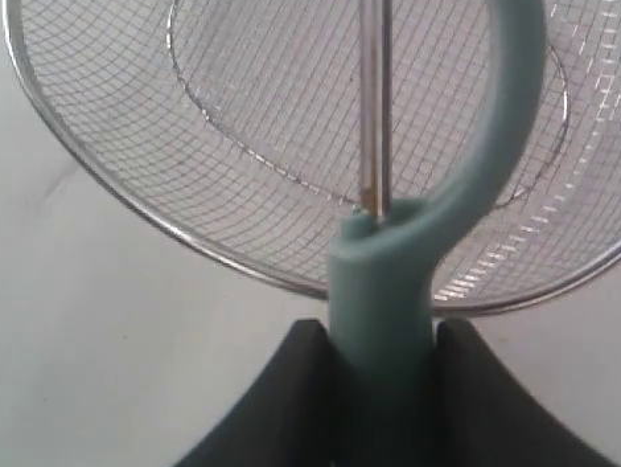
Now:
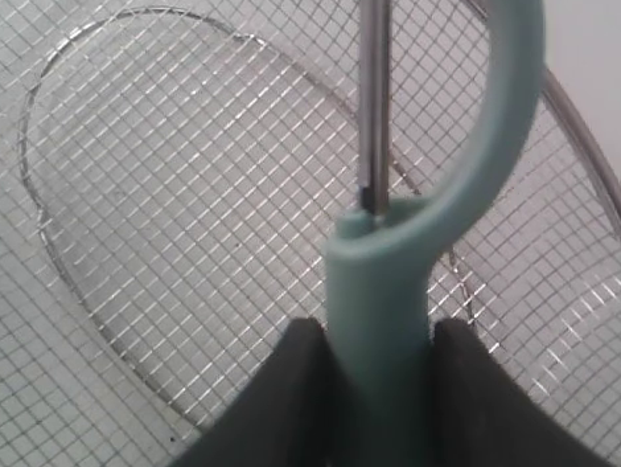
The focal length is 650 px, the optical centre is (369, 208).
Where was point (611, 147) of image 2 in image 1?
out of view
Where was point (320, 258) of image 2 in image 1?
[412, 68]
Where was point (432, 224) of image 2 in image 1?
moved
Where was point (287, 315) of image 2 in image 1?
[403, 117]
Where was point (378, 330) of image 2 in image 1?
moved
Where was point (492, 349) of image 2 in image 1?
[573, 80]
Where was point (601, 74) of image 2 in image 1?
out of view
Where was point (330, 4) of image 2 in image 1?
out of view
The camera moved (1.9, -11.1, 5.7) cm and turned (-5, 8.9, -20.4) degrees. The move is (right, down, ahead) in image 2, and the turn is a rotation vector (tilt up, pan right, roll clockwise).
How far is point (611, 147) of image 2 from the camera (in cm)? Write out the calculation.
Match in image 1: out of view, so can't triangulate
Depth ≈ 26.2 cm
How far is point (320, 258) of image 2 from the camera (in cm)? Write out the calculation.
Match in image 1: (412, 68)
Lens distortion: small
Corrected for the turn = (412, 68) rotated by (5, -8.9, 20.4) degrees = (370, 16)
Disparity in y = 16 - 258 = -242 px
Pixels from centre = 16 - 208 = -192 px
Depth = (focal length × move down - pixels from centre × move ahead) / disparity = (650 × (-11.1) - (-192) × 5.7) / (-242) = (-7215 - (-1094.4)) / (-242) = -6120.6 / (-242) = 25.3 cm
